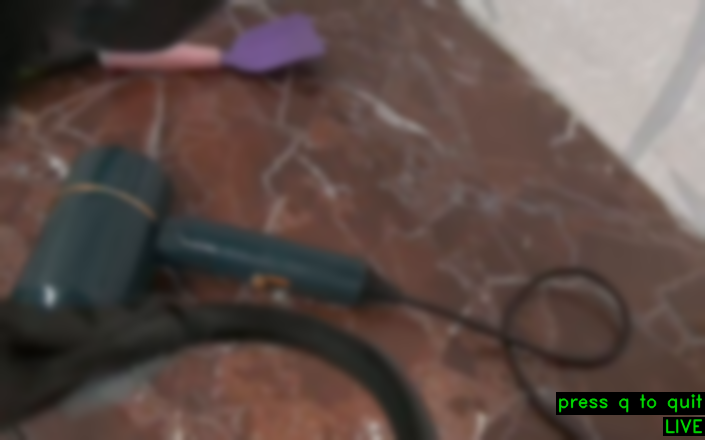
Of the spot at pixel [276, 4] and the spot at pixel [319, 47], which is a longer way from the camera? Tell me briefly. It would be the spot at pixel [276, 4].
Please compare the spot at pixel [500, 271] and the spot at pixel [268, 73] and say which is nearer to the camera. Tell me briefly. The spot at pixel [500, 271] is in front.
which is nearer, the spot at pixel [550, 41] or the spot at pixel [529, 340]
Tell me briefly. The spot at pixel [529, 340] sits closer.
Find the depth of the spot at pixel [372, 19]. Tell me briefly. Approximately 65.9 cm.
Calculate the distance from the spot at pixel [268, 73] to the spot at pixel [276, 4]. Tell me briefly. 12.6 cm
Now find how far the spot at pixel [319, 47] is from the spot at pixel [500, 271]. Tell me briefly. Approximately 27.3 cm.
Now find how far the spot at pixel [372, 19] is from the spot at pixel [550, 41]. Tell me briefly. I'd say 20.1 cm.
